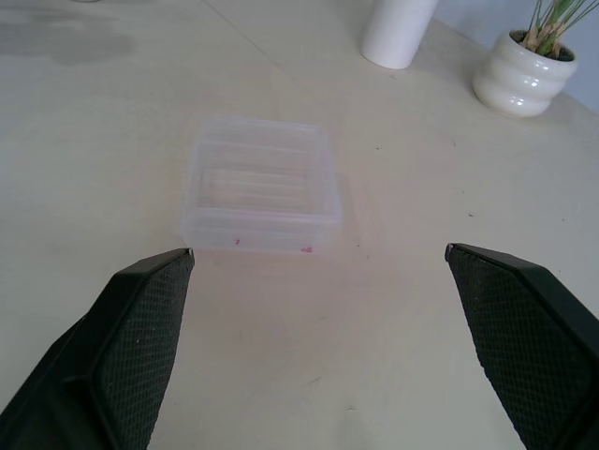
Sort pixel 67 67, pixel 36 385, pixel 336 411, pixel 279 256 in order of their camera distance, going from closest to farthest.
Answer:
1. pixel 36 385
2. pixel 336 411
3. pixel 279 256
4. pixel 67 67

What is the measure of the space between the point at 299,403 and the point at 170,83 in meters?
0.317

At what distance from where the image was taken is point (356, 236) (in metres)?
0.271

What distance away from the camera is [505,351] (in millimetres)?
76

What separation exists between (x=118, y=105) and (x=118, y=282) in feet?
1.006

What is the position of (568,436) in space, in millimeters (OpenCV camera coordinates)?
(45, 35, 60)

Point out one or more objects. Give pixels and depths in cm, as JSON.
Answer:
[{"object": "box", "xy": [260, 185], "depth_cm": 29.4}]

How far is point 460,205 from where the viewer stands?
0.318m

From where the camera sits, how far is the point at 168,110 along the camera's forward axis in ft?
1.103

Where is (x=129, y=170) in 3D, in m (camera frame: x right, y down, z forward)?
(-0.125, -0.040, 0.278)

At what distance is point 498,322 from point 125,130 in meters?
0.310

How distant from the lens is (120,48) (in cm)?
38.9

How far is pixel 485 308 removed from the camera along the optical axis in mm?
84

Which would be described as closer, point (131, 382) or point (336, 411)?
point (131, 382)

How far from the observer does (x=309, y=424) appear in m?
0.177

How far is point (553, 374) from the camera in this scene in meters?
0.063

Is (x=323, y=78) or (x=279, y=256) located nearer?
(x=279, y=256)

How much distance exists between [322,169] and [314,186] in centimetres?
1.7
